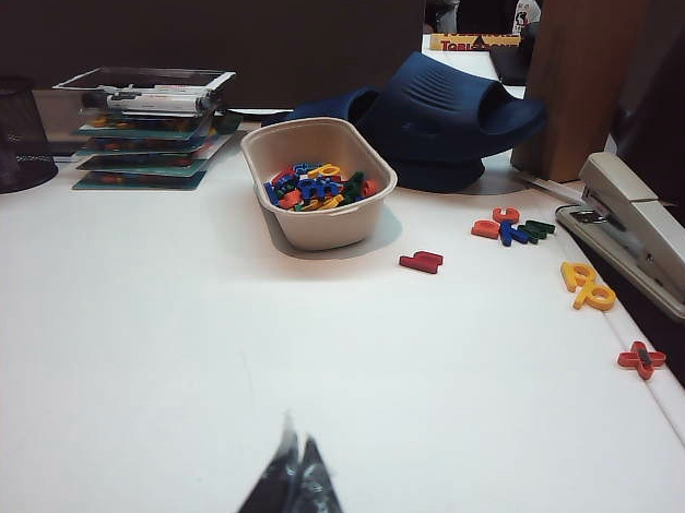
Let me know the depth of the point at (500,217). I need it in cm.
Around 45.5 centimeters
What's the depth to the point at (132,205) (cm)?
Around 49.0 centimeters
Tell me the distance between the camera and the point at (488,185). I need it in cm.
Around 52.6 centimeters
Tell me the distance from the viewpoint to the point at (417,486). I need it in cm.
Around 23.8 centimeters
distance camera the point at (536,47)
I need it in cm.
Around 50.5 centimeters
